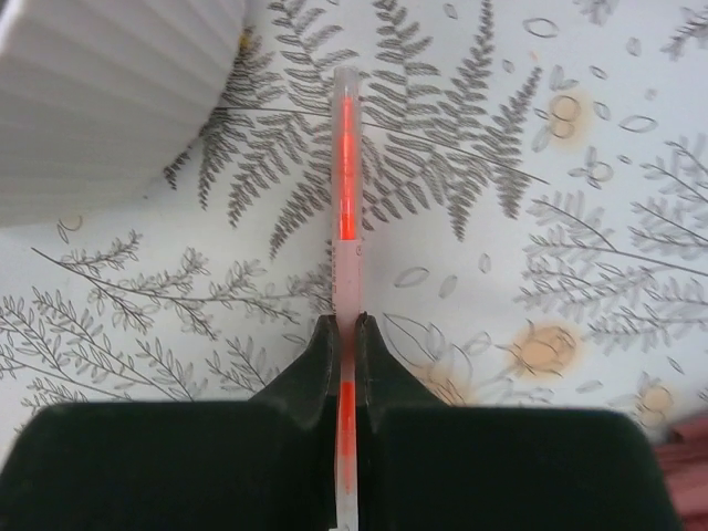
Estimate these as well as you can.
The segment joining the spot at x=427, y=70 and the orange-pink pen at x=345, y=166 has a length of 42 mm.
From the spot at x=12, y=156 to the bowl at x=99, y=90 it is 18 mm.
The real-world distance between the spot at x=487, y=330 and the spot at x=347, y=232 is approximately 62 mm.
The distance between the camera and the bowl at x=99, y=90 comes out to 78 mm.
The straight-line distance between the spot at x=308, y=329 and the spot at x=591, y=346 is 103 mm.
